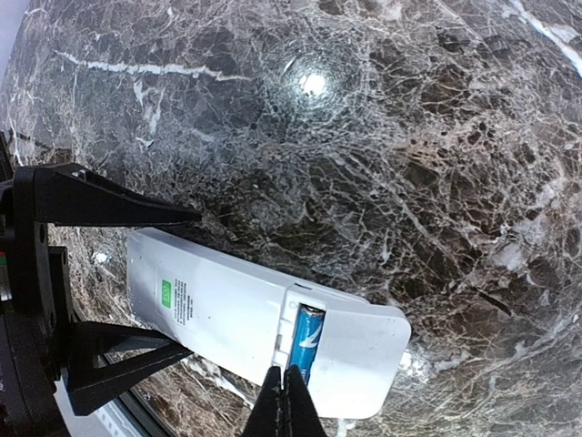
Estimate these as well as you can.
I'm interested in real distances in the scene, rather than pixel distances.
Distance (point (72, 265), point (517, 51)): 338 millimeters
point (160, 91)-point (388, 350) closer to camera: Point (388, 350)
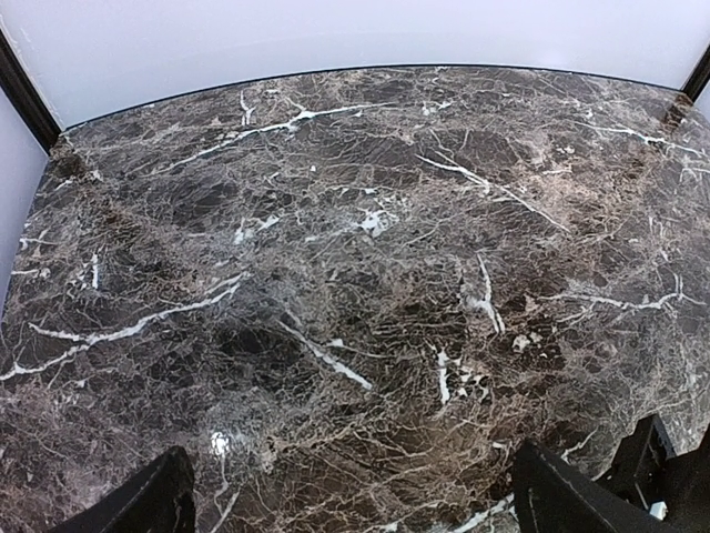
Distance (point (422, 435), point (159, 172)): 355 millimeters
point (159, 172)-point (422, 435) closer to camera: Point (422, 435)
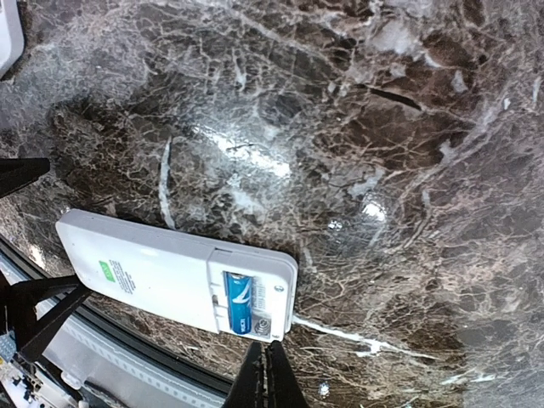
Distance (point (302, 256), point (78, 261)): 129 millimeters
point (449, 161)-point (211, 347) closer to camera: Point (449, 161)
